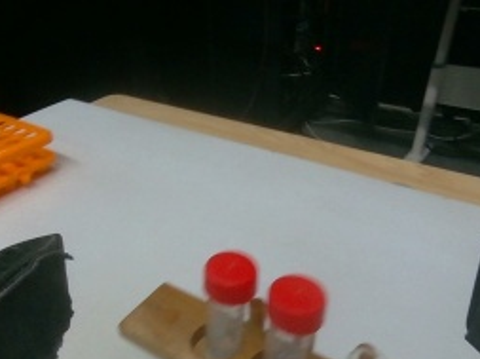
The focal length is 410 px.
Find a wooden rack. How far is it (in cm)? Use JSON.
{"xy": [162, 327], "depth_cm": 19.2}
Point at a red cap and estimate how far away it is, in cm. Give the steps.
Location: (296, 299)
Edges: (293, 332), (300, 276)
Size in the image = √((300 − 293)² + (332 − 276)²) = 56 px
Physical size ≈ 2.1 cm
Depth = focal length × physical size ÷ size in the image = 410 × 2.1 ÷ 56 = 15.4 cm
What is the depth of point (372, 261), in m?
0.347
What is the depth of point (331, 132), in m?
2.006
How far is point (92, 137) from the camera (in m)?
0.573
